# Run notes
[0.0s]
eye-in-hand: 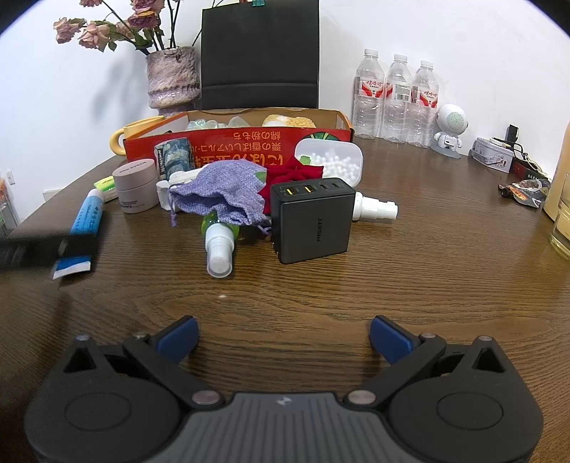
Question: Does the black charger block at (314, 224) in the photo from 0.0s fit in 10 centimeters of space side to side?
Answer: Yes

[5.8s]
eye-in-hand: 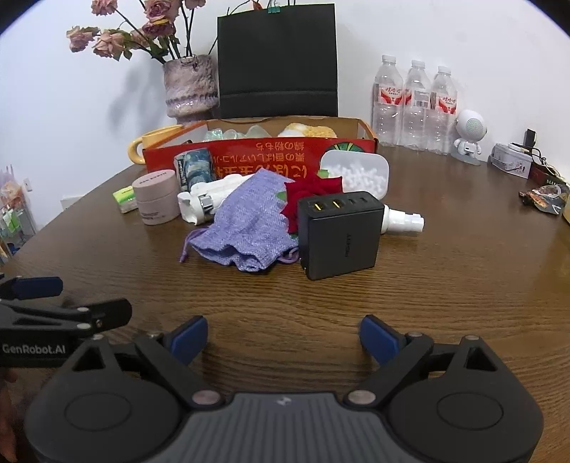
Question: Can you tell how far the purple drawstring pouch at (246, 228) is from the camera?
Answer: 22.2 centimeters

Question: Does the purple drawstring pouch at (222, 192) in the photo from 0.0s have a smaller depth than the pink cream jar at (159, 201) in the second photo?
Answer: Yes

